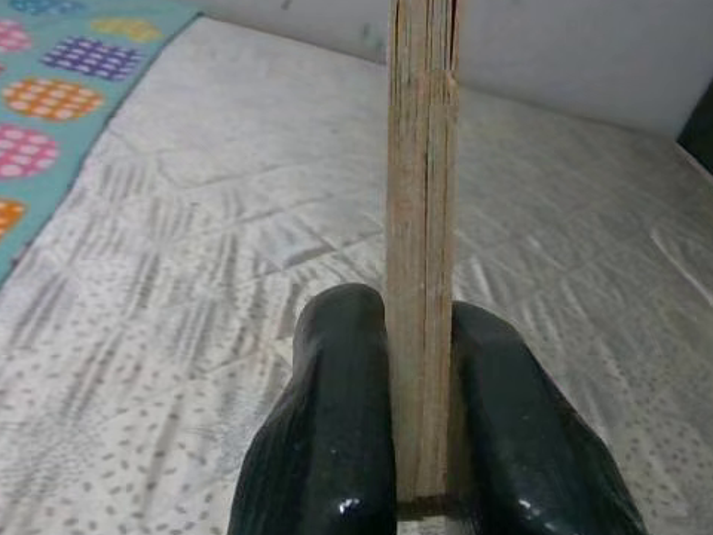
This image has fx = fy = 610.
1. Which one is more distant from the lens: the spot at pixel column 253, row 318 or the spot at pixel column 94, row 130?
The spot at pixel column 94, row 130 is deeper.
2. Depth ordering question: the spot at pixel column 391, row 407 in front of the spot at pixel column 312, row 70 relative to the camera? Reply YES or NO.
YES
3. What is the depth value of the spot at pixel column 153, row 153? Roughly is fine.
Close to 82 centimeters.
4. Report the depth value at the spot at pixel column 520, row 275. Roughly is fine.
That's 81 centimeters.
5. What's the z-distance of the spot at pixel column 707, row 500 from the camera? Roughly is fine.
That's 58 centimeters.
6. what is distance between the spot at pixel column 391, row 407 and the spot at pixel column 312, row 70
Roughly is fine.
It comes to 121 centimeters.
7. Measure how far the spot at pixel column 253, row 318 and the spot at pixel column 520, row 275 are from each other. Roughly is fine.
38 centimeters
